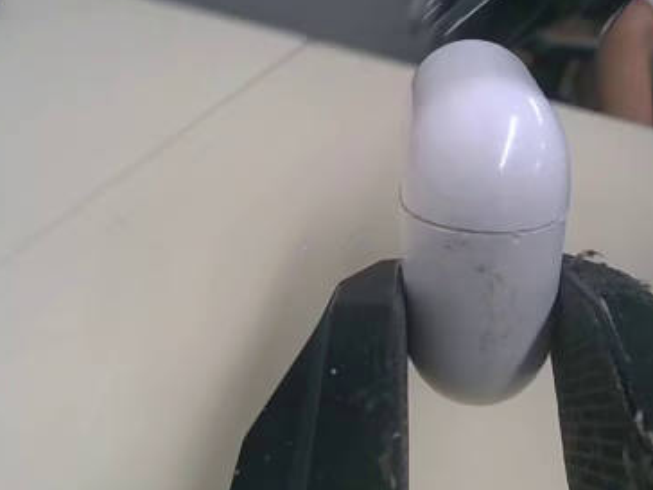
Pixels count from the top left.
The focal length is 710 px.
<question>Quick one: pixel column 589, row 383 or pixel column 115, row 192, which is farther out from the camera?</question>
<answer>I think pixel column 115, row 192.</answer>
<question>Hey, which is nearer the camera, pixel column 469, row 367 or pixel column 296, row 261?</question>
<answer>pixel column 469, row 367</answer>
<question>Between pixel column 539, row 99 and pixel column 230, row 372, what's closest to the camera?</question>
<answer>Going with pixel column 539, row 99.</answer>
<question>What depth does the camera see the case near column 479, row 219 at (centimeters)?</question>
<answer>7.5 centimetres from the camera.</answer>
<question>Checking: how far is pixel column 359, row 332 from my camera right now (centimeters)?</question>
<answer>Roughly 7.5 centimetres.</answer>
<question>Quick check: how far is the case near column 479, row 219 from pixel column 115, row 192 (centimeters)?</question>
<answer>31.4 centimetres or so.</answer>
